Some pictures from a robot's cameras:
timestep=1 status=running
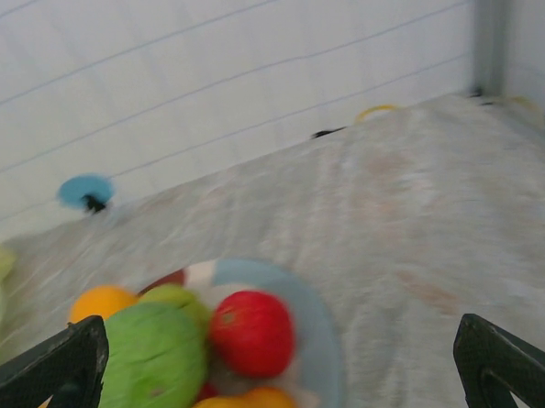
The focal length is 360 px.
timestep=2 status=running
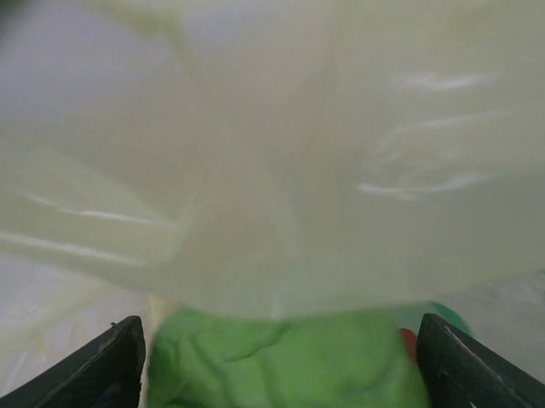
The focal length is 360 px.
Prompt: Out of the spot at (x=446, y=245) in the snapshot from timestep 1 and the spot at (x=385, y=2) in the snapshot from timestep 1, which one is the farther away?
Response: spot at (x=385, y=2) in the snapshot from timestep 1

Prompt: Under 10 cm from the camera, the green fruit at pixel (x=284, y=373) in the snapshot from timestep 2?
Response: yes

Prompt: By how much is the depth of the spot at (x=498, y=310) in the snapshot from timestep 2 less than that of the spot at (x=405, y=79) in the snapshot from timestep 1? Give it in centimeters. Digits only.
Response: 36.0

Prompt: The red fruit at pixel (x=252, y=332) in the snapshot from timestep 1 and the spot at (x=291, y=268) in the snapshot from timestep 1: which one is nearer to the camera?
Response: red fruit at pixel (x=252, y=332) in the snapshot from timestep 1

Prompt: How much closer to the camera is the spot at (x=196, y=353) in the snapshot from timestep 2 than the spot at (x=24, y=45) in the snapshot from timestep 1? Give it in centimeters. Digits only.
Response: 36.0

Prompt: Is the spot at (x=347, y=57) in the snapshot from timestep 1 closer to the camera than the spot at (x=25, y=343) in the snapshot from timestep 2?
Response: no

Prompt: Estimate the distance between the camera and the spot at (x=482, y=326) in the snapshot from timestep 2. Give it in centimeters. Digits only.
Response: 14.7

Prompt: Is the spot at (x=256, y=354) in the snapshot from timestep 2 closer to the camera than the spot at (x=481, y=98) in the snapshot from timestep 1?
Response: yes

